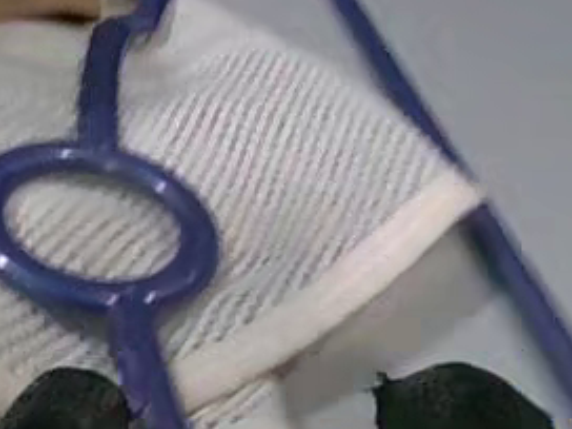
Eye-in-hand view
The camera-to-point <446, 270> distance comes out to 16.9 cm.
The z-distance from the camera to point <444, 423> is 8.8 cm.
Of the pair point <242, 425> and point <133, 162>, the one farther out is point <133, 162>.
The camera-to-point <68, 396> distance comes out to 8.9 cm.
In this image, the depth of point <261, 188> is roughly 16.2 cm.
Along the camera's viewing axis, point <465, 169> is 19.8 cm out.
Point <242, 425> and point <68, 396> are 3.9 cm apart.
